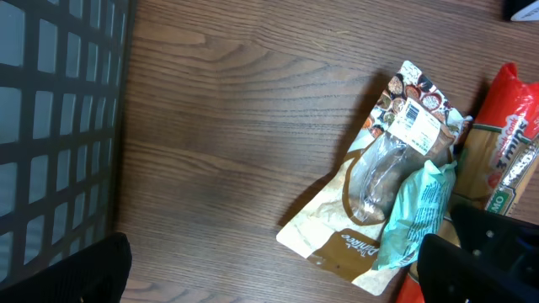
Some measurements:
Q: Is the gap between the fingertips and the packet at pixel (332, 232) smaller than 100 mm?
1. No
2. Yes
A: 1
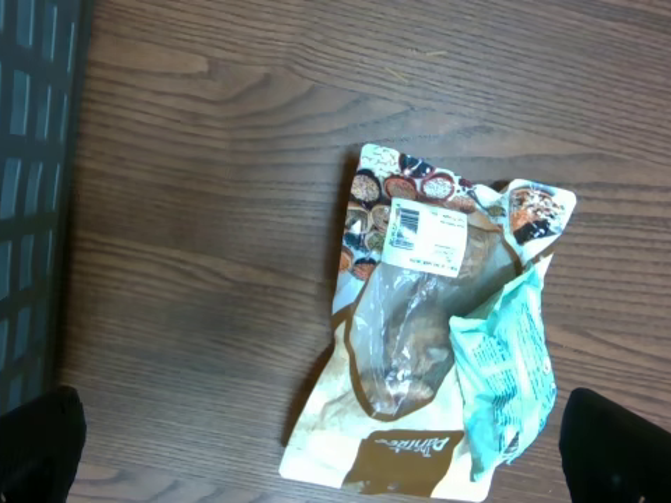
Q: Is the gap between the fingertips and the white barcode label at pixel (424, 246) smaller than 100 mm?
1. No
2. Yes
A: 1
